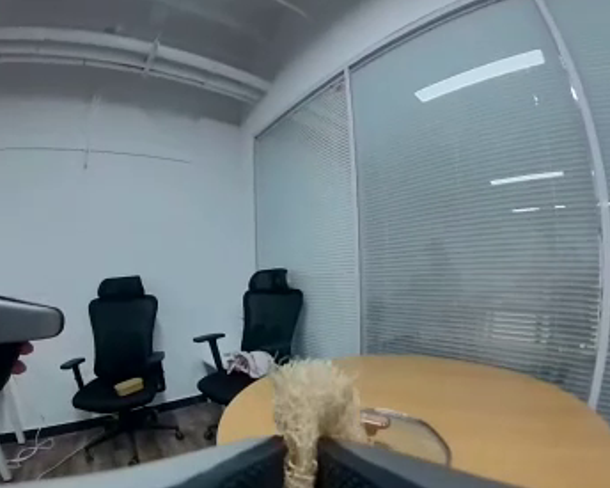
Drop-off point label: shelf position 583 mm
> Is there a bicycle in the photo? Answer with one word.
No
> Find the distance between the spot at pixel [401, 433] and the camera. I need it in centimetres. Answer in JSON.
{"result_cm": 45}
> Roughly how far is point [243, 375] from the spot at pixel [401, 433] in the actual scene? I need it in centimetres. Answer in JSON.
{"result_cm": 145}
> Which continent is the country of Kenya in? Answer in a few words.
Africa
> Point [422, 213] is how far from the camera? I need it in centimetres. Answer in JSON.
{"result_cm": 124}
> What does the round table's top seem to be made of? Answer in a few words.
Wood or wood-look laminate
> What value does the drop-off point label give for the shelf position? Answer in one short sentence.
The label gives a shelf position of 583 mm.
> Let me check the distance from point [109, 194] to point [220, 254]. I need it in centimetres. Answer in JSON.
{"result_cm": 106}
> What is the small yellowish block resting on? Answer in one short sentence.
It is resting on the seat of a black office chair.
